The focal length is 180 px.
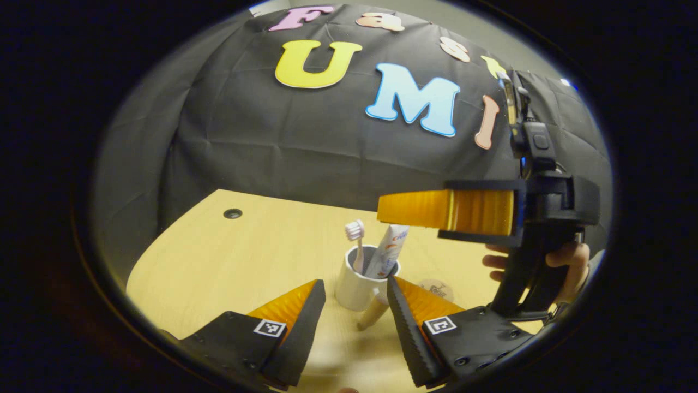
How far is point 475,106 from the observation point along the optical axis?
1.831ft

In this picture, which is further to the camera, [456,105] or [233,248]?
[456,105]

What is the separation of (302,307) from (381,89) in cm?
77.3

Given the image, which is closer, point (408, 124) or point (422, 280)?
point (422, 280)

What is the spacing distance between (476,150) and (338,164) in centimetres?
63.7

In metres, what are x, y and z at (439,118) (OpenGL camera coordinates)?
(0.387, 0.420, -0.607)

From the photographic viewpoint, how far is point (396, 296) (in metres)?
0.10

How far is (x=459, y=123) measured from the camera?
616 millimetres

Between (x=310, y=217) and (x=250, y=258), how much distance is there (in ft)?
0.84

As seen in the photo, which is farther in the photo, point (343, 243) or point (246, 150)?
point (246, 150)

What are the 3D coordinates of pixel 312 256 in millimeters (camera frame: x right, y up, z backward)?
(-85, -136, -365)

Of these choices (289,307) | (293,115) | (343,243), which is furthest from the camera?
(293,115)

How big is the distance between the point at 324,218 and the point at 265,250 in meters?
0.24

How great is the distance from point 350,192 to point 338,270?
420 millimetres

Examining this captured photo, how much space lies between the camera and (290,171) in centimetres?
66.0

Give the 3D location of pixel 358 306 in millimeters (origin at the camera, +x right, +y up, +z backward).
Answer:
(13, -192, -239)

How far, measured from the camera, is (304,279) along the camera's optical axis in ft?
0.97

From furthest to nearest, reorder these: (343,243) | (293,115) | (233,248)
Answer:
(293,115)
(343,243)
(233,248)

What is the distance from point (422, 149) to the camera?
25.85 inches

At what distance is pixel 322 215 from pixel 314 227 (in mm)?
86

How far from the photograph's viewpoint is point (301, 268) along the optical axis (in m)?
0.32

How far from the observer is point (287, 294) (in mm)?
105

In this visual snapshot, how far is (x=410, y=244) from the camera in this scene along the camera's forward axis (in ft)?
1.57
